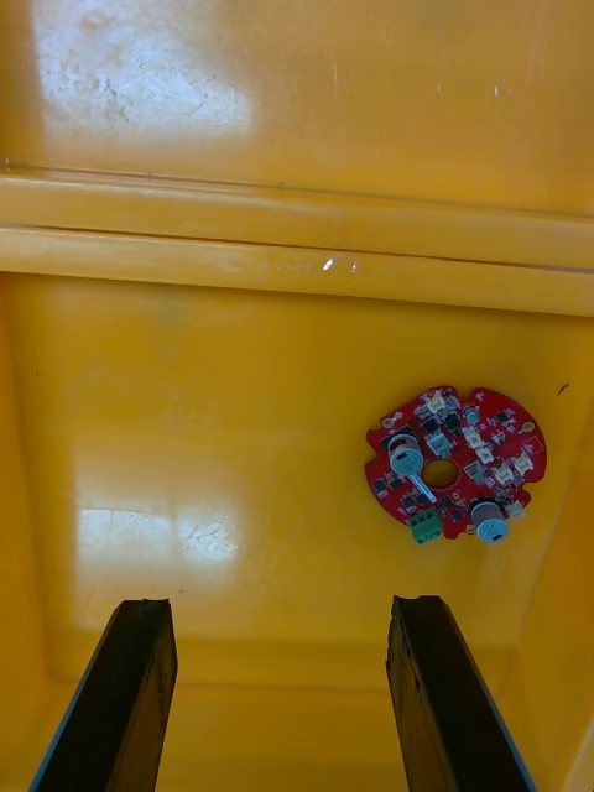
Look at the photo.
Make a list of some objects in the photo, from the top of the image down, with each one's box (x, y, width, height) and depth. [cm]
- yellow plastic bin: [0, 0, 594, 792], 16.8 cm
- red circuit board: [365, 386, 182, 154], 24.7 cm

